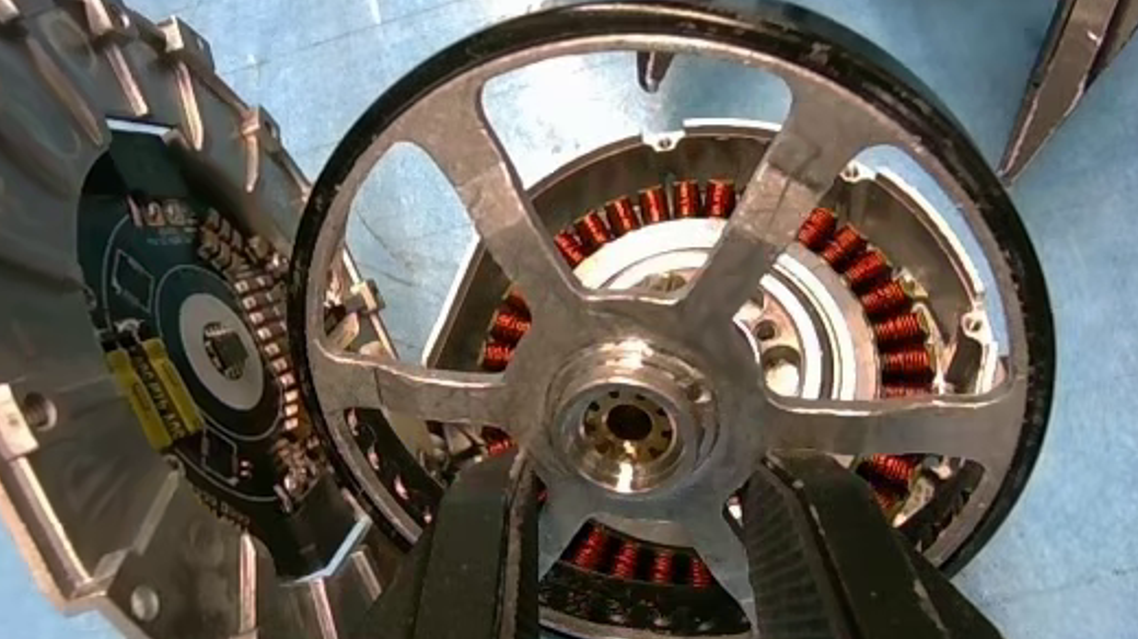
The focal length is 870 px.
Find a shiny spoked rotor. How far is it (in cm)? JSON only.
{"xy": [712, 298], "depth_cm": 8.9}
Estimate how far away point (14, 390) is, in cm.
8.3
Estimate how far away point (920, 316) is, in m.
0.13
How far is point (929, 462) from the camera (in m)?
0.11
